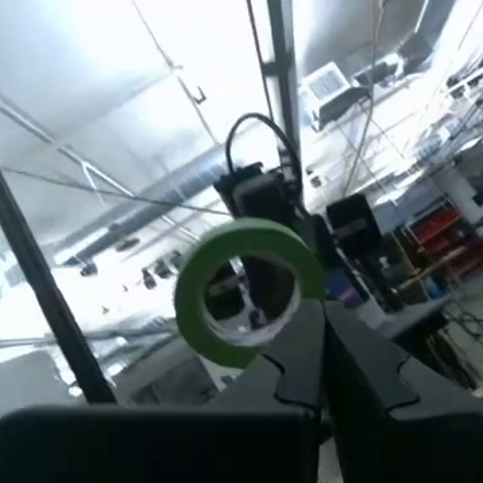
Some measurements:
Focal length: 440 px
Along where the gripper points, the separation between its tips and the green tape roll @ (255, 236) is 21 cm.
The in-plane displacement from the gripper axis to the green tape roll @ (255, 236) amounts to 3 cm to the left and 5 cm down.
